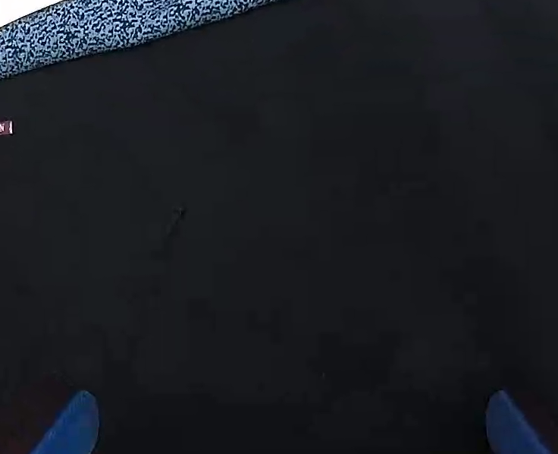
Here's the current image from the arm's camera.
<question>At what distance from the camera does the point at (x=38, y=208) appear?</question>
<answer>15.0 cm</answer>
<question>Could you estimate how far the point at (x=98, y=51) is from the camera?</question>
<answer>16.8 cm</answer>
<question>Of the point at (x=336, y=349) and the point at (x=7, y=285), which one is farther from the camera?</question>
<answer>The point at (x=7, y=285)</answer>
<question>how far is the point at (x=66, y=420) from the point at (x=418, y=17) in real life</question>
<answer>16.3 cm</answer>
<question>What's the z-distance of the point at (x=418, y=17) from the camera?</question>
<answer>15.0 cm</answer>
